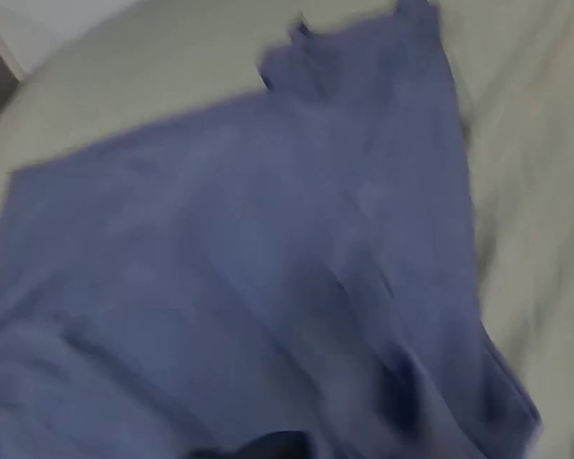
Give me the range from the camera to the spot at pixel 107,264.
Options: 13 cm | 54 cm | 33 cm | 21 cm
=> 33 cm
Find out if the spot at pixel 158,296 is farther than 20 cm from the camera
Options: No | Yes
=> Yes
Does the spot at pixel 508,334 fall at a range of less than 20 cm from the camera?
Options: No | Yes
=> Yes
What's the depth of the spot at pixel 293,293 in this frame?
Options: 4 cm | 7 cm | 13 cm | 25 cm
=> 25 cm
